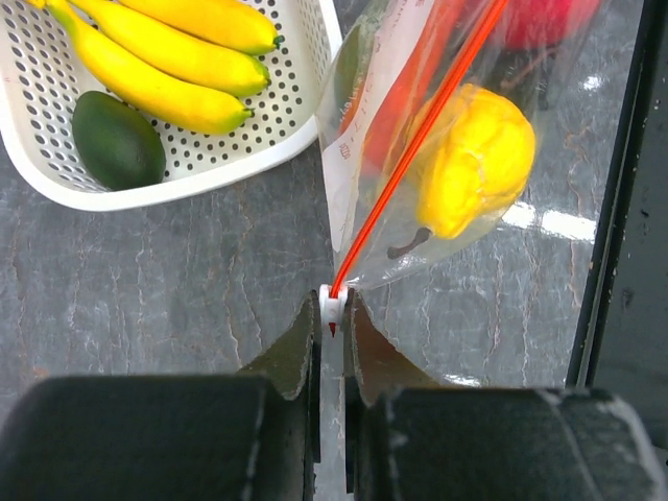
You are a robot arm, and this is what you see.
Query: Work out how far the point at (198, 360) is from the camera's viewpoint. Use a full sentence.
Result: The point at (198, 360) lies at roughly 35 cm from the camera.
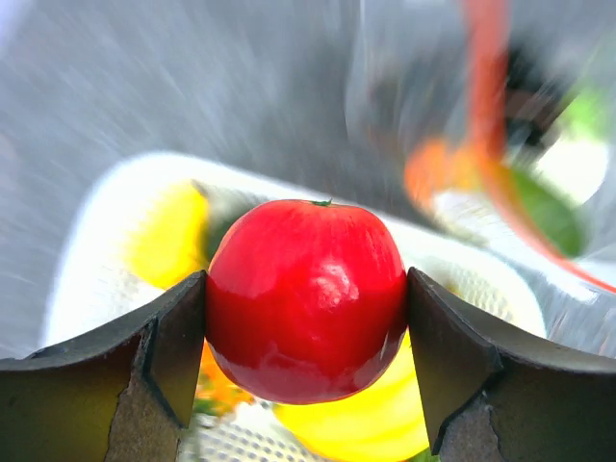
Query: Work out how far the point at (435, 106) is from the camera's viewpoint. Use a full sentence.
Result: The point at (435, 106) lies at roughly 36 cm from the camera.
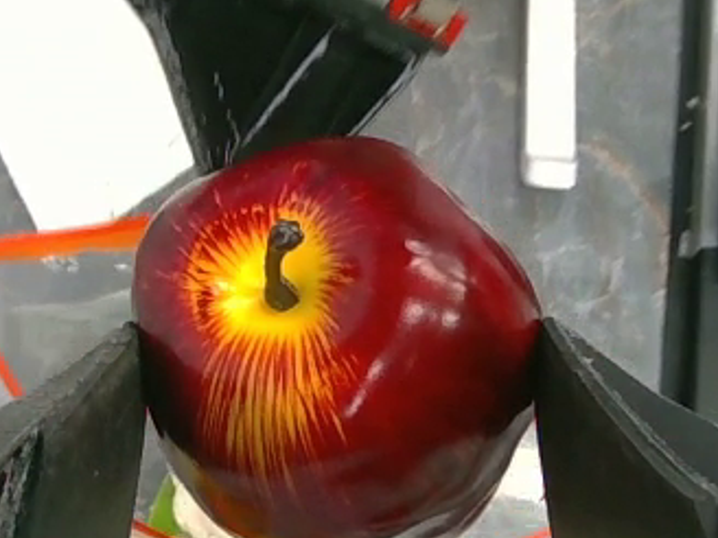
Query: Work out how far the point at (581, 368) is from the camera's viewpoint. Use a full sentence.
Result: The point at (581, 368) lies at roughly 12 cm from the camera.
